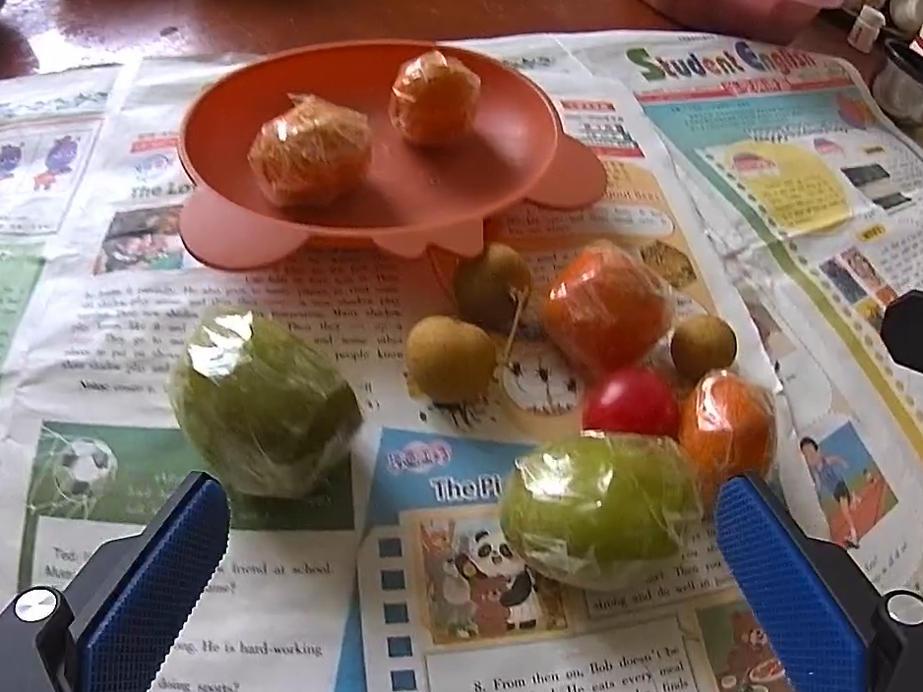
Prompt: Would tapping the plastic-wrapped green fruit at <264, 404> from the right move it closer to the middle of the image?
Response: no

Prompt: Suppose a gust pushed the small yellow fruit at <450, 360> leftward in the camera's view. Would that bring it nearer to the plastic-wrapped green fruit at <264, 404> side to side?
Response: yes

